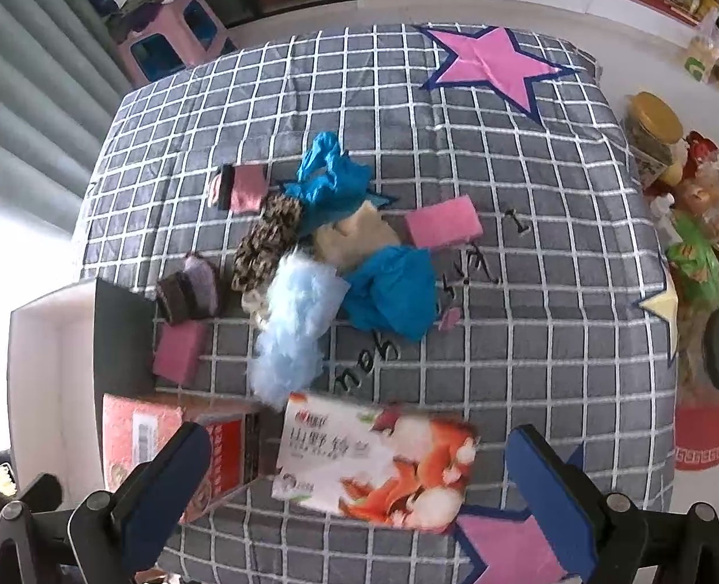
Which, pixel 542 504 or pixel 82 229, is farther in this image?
pixel 82 229

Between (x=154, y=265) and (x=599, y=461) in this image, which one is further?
(x=154, y=265)

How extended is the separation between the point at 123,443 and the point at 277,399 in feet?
0.427

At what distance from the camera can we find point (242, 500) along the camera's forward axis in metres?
0.301

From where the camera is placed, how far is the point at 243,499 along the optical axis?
30.1cm

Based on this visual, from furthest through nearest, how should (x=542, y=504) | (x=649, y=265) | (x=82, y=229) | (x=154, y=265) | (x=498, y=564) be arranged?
(x=82, y=229) → (x=154, y=265) → (x=649, y=265) → (x=498, y=564) → (x=542, y=504)

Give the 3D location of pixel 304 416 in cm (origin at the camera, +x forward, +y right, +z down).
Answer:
(25.7, -4.2, 9.5)

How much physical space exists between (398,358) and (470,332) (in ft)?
0.236

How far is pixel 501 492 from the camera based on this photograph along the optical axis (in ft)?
0.910

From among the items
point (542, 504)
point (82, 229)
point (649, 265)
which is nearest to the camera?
point (542, 504)

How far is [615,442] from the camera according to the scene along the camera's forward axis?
269 mm

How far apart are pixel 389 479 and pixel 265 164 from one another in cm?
35.9

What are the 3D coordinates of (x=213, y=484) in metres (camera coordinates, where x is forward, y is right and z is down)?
(0.207, -0.103, 0.133)

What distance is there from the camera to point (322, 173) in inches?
13.36

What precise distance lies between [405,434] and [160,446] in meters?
0.171

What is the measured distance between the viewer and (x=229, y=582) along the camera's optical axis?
0.268 metres

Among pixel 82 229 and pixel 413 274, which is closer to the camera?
pixel 413 274

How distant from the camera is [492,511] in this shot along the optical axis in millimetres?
271

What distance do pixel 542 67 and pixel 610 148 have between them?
0.540 feet

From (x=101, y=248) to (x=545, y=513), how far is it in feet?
1.781

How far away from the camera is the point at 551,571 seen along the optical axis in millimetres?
237

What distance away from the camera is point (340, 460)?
0.244 m

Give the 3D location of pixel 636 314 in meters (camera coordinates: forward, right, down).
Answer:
(0.296, 0.297, 0.017)
